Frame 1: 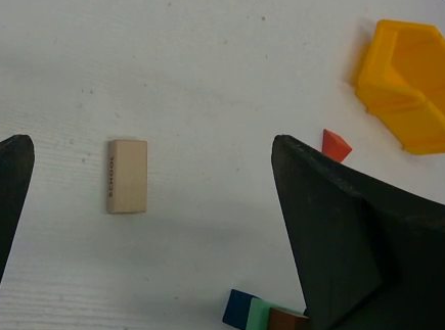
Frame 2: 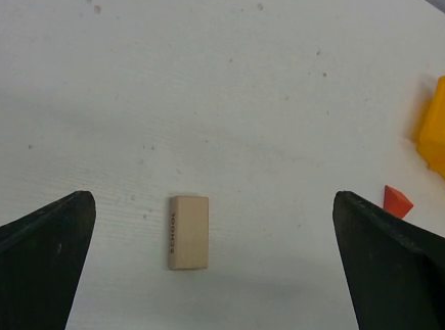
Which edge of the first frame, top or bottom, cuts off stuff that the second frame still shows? Top
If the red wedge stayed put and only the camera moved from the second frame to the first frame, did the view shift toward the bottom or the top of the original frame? The bottom
